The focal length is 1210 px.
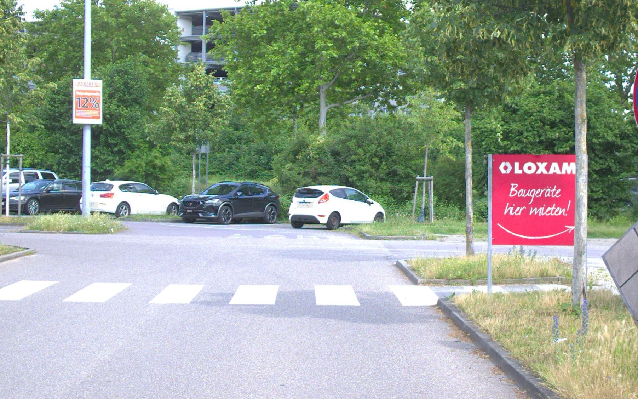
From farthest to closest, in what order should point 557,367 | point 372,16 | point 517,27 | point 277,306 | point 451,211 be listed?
point 372,16 > point 451,211 > point 277,306 > point 517,27 > point 557,367

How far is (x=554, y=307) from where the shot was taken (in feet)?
40.9

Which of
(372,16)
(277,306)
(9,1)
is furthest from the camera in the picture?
(372,16)

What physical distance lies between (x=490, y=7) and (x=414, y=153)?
3735 cm

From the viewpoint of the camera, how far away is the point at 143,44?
2685 inches

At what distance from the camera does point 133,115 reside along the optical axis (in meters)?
56.5

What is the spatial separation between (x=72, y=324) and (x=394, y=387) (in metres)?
4.37

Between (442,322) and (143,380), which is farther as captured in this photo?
(442,322)

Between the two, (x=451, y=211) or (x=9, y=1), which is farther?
(x=451, y=211)

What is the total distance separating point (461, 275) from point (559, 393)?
8714mm

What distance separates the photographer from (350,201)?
130ft

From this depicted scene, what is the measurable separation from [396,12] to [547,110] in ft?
56.0

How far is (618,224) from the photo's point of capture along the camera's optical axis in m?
36.1

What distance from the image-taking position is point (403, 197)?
1919 inches

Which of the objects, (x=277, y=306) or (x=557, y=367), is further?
(x=277, y=306)

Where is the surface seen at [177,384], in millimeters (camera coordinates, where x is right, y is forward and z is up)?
(-1029, 8785, -1332)

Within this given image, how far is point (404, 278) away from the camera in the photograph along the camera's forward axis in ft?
58.7

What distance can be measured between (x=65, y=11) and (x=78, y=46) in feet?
6.46

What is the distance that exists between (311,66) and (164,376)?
170ft

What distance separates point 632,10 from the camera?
1049cm

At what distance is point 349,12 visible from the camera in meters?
55.5

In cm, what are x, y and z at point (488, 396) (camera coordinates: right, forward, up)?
(118, 844, -136)

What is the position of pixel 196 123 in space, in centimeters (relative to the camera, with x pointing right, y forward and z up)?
(-462, 4567, 286)
